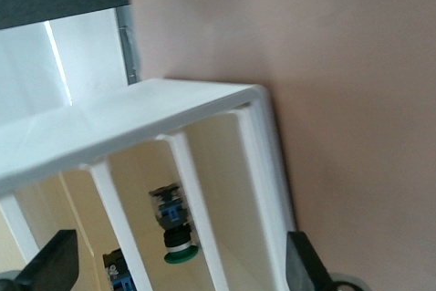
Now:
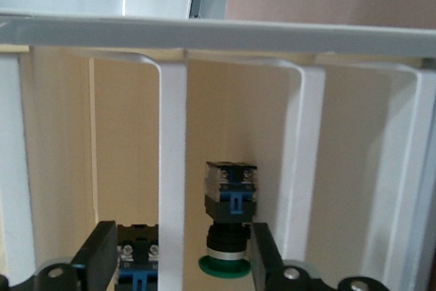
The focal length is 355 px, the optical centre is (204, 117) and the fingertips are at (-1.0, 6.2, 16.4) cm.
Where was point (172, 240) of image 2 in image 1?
[132, 254]
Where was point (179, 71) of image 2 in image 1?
[102, 165]
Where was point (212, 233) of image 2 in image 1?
[167, 237]
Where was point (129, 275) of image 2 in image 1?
[119, 282]
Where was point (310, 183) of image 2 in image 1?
[200, 195]
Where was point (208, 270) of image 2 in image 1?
[172, 261]
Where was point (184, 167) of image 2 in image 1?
[124, 212]
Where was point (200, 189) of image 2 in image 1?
[150, 212]
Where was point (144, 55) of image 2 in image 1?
[81, 164]
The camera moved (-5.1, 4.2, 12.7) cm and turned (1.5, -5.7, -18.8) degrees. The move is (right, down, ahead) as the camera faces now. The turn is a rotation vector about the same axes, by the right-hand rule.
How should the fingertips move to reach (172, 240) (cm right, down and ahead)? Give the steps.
Match in image 1: (132, 254)
Lens distortion: small
Corrected for the turn = (132, 254) rotated by (-1.5, 5.7, 18.8) degrees = (126, 237)
Disparity in x = 126 - 172 = -46 px
Pixels from centre = 126 - 204 = -78 px
Depth = (focal length * move right - pixels from centre * move ahead) / disparity = (355 * (-5.1) - (-78) * 12.7) / (-46) = (-1810.5 - (-990.6)) / (-46) = -819.9 / (-46) = 17.8 cm
Right of the camera = (x - centre x) * depth / focal length = (172 - 204) * 17.8 / 355 = -1.6 cm
Down from the camera = (y - centre y) * depth / focal length = (240 - 117) * 17.8 / 355 = 6.2 cm
Offset = (right, down, depth) - fingertips = (-1.6, 6.2, 17.8) - (-1.0, 6.2, 16.4) = (-0.6, 0.0, 1.4) cm
Between the fingers? maybe
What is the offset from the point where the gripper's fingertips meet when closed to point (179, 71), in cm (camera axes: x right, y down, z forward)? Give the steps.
Match in image 1: (102, 165)
Lens distortion: small
Corrected for the turn = (102, 165) rotated by (-1.5, 5.7, 18.8) degrees = (127, 144)
Disparity in y = 144 - 71 = 73 px
Pixels from centre = 144 - 117 = 27 px
Depth = (focal length * move down - pixels from centre * move ahead) / disparity = (355 * 4.2 - 27 * 12.7) / 73 = (1491 - 342.9) / 73 = 1148.1 / 73 = 15.7 cm
Right of the camera = (x - centre x) * depth / focal length = (179 - 204) * 15.7 / 355 = -1.1 cm
Down from the camera = (y - centre y) * depth / focal length = (71 - 117) * 15.7 / 355 = -2.0 cm
Offset = (right, down, depth) - fingertips = (-1.1, -2.0, 15.7) - (-1.0, 6.2, 16.4) = (-0.1, -8.2, -0.7) cm
Between the fingers? no
